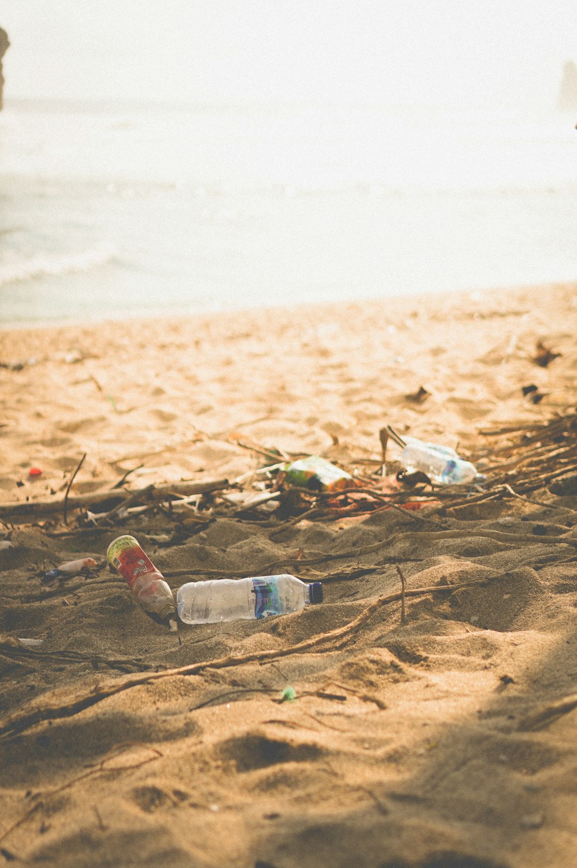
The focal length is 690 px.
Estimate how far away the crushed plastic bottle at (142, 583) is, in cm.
239.5
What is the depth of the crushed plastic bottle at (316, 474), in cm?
326.2
